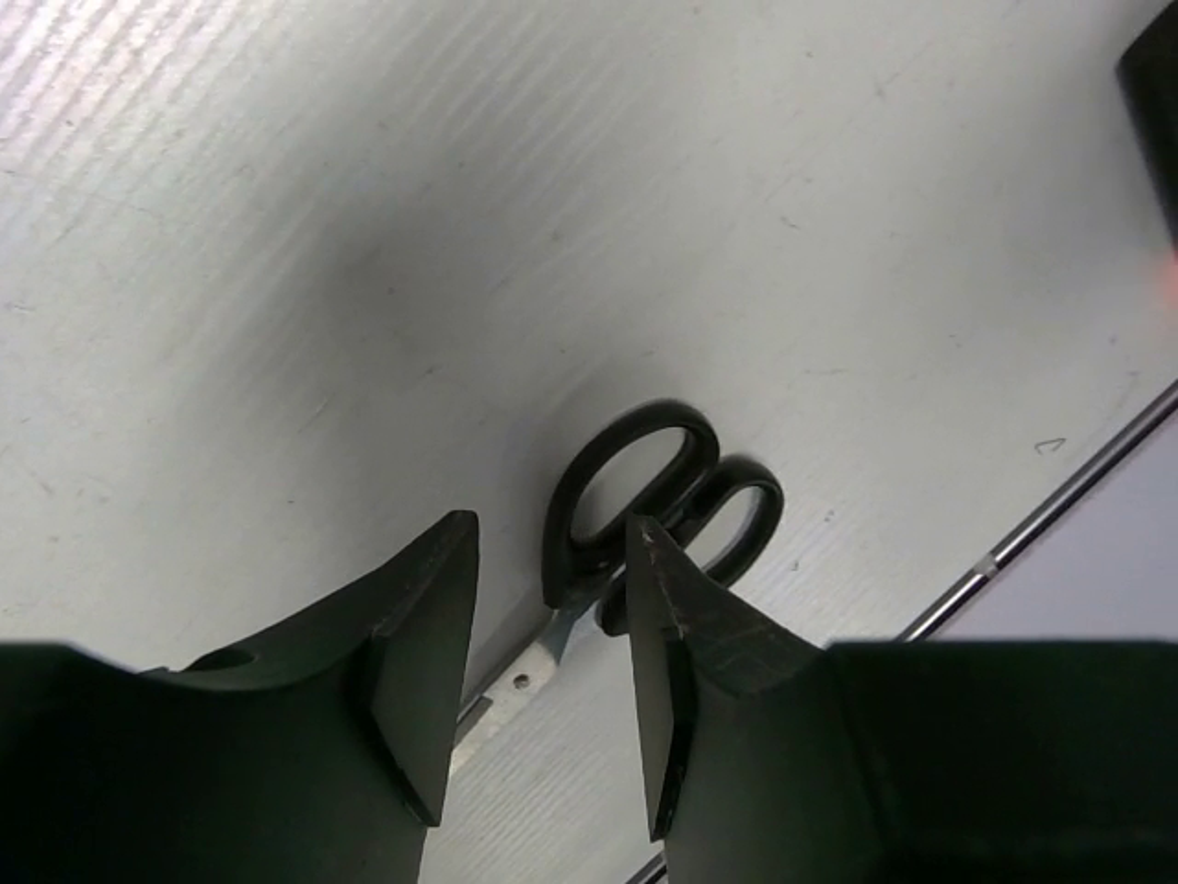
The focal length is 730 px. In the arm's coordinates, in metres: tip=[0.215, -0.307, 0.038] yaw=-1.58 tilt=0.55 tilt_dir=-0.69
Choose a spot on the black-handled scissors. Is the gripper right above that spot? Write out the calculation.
Black-handled scissors: pixel (582, 571)
Where the gripper would land: (514, 474)
Gap right in the image ~ 0.016 m
Gap up in the image ~ -0.030 m
Image right, in the arm's axes = (cos(yaw), sin(yaw)) = (cos(-1.58), sin(-1.58)) = (-0.009, -1.000)
Image up, in the arm's axes = (-sin(yaw), cos(yaw)) = (1.000, -0.009)
Move = gap right * image right + gap up * image up = 0.016 * (-0.009, -1.000) + (-0.030) * (1.000, -0.009) = (-0.030, -0.016) m
New position = tip + move = (0.215, -0.307) + (-0.030, -0.016) = (0.185, -0.323) m
Length of the move = sqrt((-0.030)**2 + (-0.016)**2) = 0.034 m
Lined up (within 0.02 m)? 0.034 >= 0.02, so no
